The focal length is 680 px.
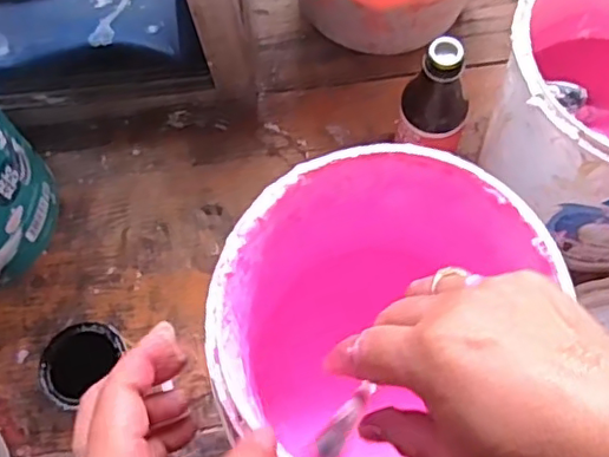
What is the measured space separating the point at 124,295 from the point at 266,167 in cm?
15.4

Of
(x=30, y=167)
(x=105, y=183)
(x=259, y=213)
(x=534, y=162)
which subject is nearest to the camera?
(x=259, y=213)

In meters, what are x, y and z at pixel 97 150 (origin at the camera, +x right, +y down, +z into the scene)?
(-0.176, -0.068, 0.592)

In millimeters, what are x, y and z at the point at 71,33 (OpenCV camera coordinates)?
(-197, -167, 583)

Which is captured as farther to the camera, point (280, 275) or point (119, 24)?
point (119, 24)

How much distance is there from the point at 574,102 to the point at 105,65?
0.393 meters

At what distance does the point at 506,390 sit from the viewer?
0.227 m

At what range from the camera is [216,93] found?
608 millimetres

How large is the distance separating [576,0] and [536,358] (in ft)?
1.122

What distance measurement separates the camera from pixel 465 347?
23.6 centimetres

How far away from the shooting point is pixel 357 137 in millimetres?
590

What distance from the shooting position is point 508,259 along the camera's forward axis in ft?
1.292

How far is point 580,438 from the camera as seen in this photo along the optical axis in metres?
0.217

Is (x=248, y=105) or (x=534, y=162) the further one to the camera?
(x=248, y=105)

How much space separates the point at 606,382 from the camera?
0.739 ft

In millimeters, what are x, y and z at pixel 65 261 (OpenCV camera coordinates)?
(-190, 25, 562)

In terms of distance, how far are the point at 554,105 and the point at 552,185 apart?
72 millimetres

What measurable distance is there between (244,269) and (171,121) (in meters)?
0.264

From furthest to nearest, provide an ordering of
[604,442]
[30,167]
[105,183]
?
1. [105,183]
2. [30,167]
3. [604,442]

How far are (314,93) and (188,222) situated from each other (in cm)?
16.2

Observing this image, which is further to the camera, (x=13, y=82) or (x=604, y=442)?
(x=13, y=82)

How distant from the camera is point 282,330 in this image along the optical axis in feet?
1.524

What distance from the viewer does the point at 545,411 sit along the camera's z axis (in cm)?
22.2
